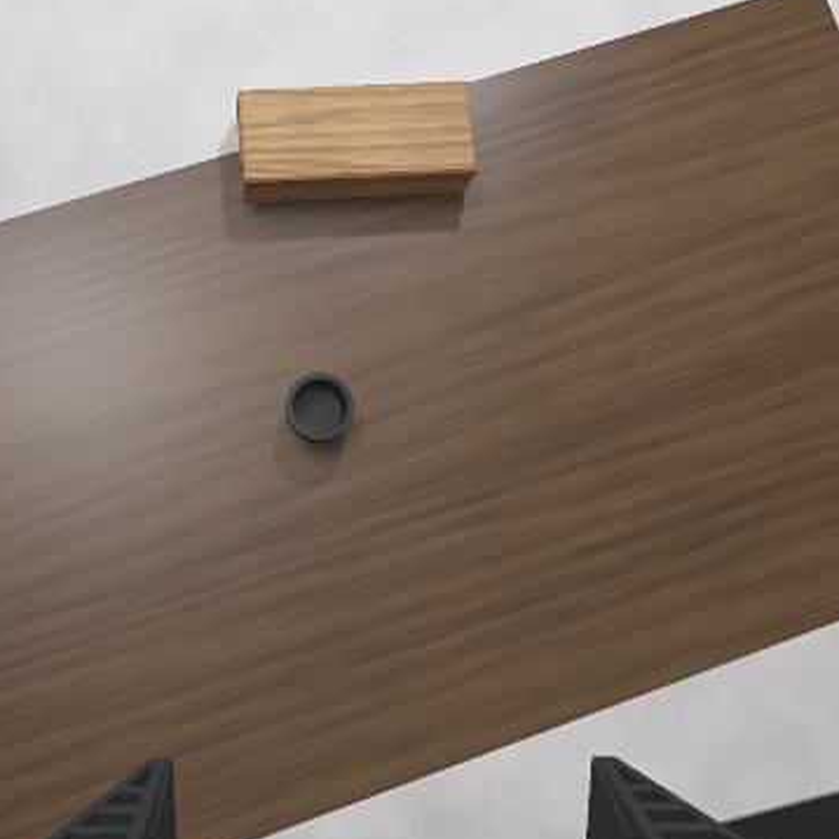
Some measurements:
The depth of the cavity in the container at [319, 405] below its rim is 0.7 inches.
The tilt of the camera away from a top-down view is 14°.
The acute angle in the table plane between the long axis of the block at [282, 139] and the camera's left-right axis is 6°.
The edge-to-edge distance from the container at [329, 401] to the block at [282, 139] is 3.5 inches.
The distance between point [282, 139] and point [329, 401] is 4.9 inches.
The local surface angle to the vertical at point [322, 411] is 90°.
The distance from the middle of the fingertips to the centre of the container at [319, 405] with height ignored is 4.9 inches.
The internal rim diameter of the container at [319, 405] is 1.0 inches.
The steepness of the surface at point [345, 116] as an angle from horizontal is 0°.
